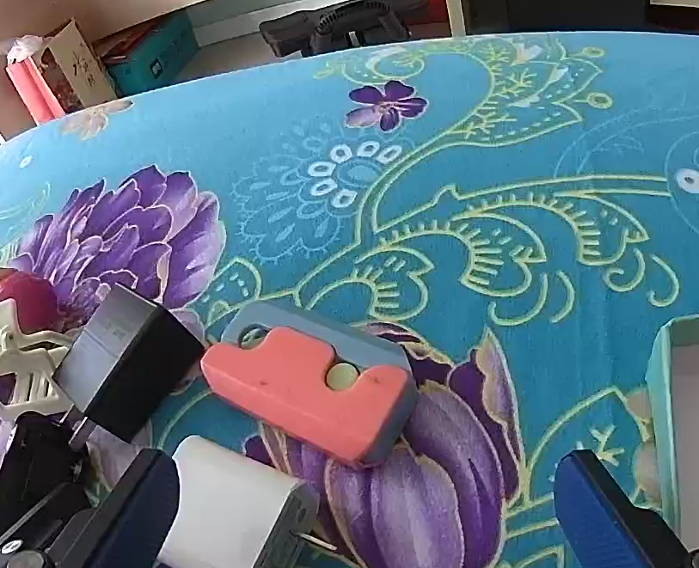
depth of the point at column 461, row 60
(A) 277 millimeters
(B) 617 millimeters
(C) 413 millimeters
A
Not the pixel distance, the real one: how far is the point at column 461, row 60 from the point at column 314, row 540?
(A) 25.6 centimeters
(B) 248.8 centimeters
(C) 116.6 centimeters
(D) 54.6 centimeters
A
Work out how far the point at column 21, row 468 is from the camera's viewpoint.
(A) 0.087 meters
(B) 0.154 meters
B
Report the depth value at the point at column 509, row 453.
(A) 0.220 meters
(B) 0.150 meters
B
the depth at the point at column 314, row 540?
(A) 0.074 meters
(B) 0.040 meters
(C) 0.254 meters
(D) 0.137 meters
D
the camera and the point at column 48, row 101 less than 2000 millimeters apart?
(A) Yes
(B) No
A
